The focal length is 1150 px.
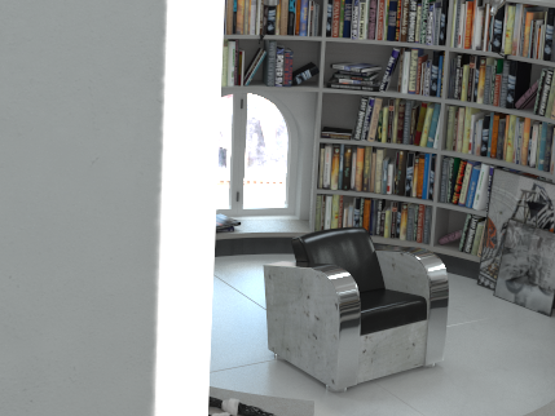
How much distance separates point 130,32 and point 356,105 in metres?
6.05

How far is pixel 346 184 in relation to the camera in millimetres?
8592

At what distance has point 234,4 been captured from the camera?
8123 mm

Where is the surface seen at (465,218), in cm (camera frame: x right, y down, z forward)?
(142, 8, 867)

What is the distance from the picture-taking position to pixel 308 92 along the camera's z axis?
8741 millimetres

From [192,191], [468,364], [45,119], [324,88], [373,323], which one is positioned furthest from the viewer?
[324,88]

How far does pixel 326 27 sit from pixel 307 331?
2684 mm

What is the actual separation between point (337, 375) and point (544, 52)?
2.81m

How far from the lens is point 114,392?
2995 mm

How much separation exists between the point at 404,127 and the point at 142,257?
5.68 meters

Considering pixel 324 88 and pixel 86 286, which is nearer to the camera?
pixel 86 286

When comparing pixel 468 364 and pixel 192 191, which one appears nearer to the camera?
pixel 192 191

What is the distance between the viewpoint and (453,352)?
23.1 feet

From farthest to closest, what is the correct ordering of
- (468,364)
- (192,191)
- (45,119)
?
(468,364)
(192,191)
(45,119)

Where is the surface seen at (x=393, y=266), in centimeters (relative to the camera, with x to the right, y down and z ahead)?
(69, 35, 686)

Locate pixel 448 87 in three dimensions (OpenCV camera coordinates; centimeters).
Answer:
(123, -87, 821)

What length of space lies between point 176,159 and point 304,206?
20.0 feet

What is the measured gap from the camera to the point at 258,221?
8904 mm

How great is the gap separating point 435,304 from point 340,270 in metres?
0.66

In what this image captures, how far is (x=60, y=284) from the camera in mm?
2835

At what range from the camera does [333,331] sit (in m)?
6.31

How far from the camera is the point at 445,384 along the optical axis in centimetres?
659

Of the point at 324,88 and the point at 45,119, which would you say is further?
the point at 324,88
